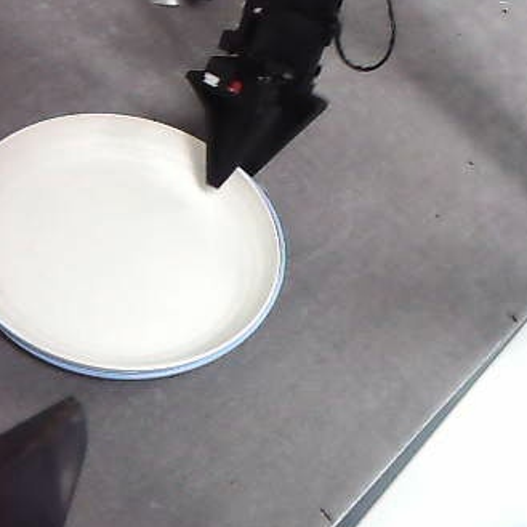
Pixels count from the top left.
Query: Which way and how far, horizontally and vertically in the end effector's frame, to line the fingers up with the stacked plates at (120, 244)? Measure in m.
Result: 0.163 m to the left and 0.106 m down
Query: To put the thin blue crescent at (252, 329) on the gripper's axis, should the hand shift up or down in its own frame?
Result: Down
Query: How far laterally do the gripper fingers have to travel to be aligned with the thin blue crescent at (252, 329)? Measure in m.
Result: 0.071 m to the left
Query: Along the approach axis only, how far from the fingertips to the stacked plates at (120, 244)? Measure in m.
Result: Around 0.360 m
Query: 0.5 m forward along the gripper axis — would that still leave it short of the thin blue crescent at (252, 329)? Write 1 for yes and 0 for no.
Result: 0
